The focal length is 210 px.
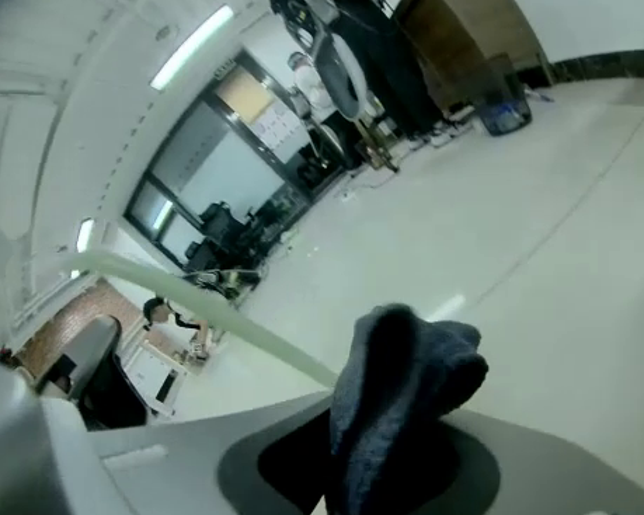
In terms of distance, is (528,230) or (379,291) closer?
(528,230)

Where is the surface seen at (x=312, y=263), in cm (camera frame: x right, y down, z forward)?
(-5.0, 2.7, 107.0)

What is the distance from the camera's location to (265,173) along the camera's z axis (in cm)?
327.6

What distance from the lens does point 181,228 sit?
3513 millimetres

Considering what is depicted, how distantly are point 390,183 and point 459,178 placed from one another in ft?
1.793

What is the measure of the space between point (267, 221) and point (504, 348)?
3623 mm

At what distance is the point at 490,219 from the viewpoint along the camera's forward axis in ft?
1.128

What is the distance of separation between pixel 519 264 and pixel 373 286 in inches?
12.67

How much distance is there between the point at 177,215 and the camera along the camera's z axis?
3437 millimetres

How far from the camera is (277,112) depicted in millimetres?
2938

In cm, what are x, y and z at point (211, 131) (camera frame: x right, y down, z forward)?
(-173.6, -194.5, 303.0)

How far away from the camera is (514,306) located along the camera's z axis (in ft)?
0.650

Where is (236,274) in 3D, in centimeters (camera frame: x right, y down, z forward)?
(-78.7, 13.9, 194.2)

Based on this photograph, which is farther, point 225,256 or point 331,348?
point 225,256

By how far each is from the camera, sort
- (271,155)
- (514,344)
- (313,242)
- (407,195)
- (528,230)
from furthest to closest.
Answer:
(271,155) → (313,242) → (407,195) → (528,230) → (514,344)

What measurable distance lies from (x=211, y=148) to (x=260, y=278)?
2.472 metres

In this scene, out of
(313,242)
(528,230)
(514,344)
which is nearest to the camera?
(514,344)

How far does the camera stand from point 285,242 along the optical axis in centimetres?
253.0

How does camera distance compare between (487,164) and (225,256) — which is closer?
(487,164)

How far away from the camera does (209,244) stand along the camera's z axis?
3396mm

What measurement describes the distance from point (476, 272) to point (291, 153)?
11.040 feet

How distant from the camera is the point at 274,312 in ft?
3.267

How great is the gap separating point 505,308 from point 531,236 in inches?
5.66
